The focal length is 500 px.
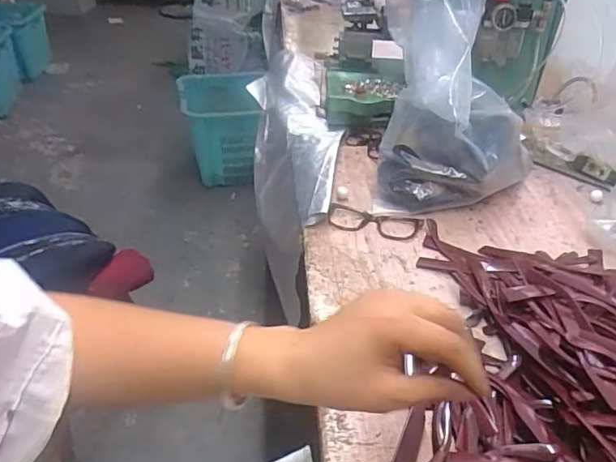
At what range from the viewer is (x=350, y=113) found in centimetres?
111.7

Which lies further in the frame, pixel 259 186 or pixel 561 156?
pixel 259 186

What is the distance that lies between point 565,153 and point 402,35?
0.42m

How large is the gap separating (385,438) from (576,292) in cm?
32.0

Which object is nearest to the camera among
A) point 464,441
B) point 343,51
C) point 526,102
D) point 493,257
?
point 464,441

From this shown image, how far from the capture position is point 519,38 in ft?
3.22

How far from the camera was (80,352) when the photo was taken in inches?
15.00

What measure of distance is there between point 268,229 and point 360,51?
53.4cm

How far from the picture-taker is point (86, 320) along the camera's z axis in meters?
0.38

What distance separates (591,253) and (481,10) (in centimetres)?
52.5

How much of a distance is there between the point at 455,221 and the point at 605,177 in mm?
351

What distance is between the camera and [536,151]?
1001 millimetres

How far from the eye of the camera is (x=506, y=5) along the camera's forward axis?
0.93 metres

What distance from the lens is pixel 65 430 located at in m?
1.47

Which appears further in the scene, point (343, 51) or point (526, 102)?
point (343, 51)

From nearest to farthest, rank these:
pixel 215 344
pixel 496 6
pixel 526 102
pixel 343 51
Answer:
1. pixel 215 344
2. pixel 496 6
3. pixel 526 102
4. pixel 343 51

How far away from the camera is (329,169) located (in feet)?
2.88

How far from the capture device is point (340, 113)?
1.12m

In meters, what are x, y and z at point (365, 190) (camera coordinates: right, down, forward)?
(0.105, -0.074, 0.887)

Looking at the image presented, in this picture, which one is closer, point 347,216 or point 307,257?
point 307,257

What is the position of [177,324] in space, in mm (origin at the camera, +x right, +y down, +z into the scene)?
(-96, 70, 391)

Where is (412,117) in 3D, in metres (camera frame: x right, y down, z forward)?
(0.173, -0.187, 0.796)

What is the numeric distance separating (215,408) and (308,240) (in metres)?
1.05
